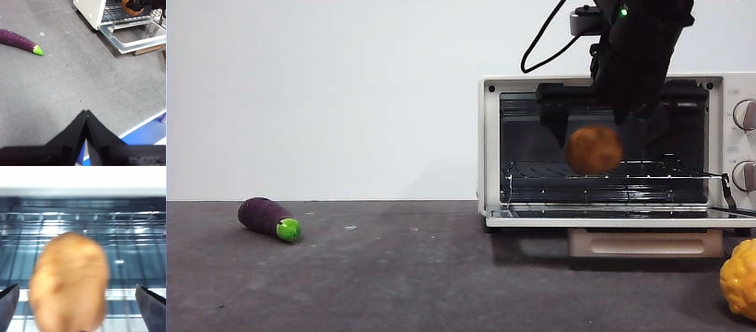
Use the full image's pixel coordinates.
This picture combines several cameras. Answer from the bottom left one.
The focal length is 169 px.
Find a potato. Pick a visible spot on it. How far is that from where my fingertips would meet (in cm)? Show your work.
Where the fingertips would meet: at (80, 288), depth ≈ 13.4 cm
Potato: at (70, 286), depth ≈ 13.6 cm
Ahead = object depth - fingertip depth = 13.6 - 13.4 = 0.2 cm
Right of the fingertips ≈ -0.8 cm
Down from the fingertips ≈ -0.1 cm
Distance = √(ahead² + right² + down²) = √(0.2² + (-0.8)² + (-0.1)²) = 0.8 cm
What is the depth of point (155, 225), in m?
0.254
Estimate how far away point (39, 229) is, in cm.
25.4
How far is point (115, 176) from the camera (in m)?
0.081
